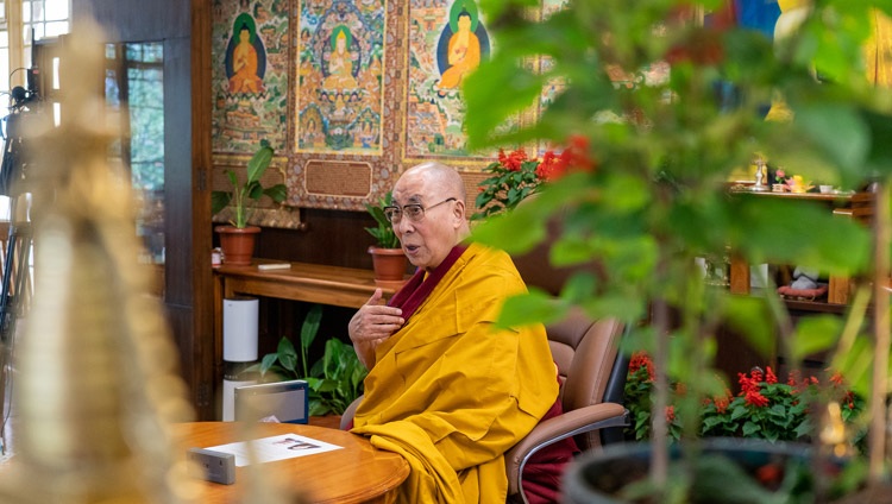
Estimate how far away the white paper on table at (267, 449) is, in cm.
276.6
